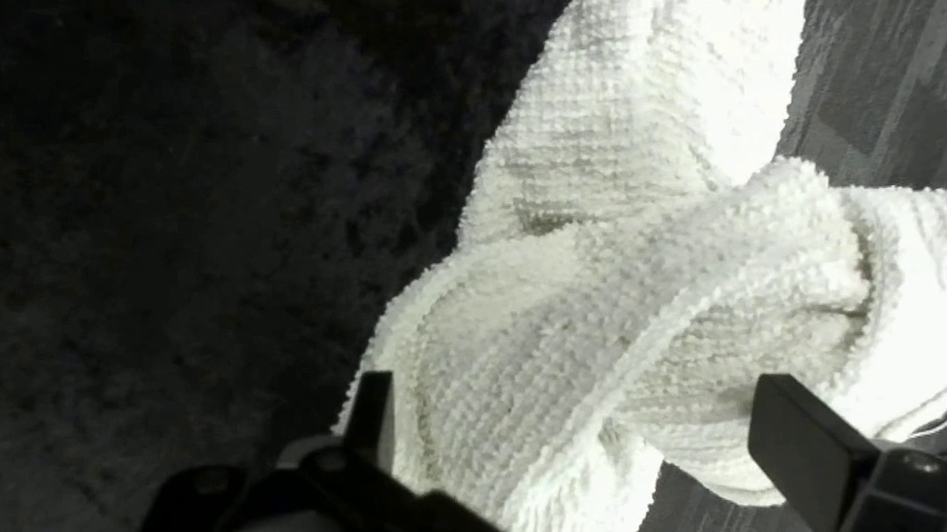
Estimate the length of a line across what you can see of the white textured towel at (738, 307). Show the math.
Actual span ≈ 13.9 cm
Edge pixels: (483, 156), (931, 422)
Span in pixels = √((931 - 483)² + (422 - 156)²) = 521 px
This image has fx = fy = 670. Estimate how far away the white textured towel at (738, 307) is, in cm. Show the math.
Distance = focal length × actual span / span in pixels = 670 × 13.9 / 521 = 17.9 cm
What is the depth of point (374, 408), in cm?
13.6
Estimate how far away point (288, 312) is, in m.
0.20
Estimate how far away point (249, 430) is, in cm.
19.9
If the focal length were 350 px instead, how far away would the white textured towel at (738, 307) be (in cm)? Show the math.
Distance = focal length × actual span / span in pixels = 350 × 13.9 / 521 = 9.3 cm
